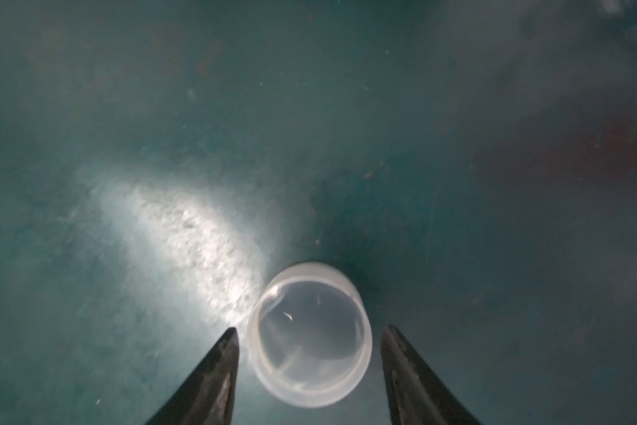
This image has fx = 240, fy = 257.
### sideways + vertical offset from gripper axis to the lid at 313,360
Right by 0.2 centimetres / down by 2.5 centimetres.

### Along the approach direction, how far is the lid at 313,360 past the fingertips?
Approx. 0.9 centimetres.

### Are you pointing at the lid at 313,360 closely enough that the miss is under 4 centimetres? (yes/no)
Yes.

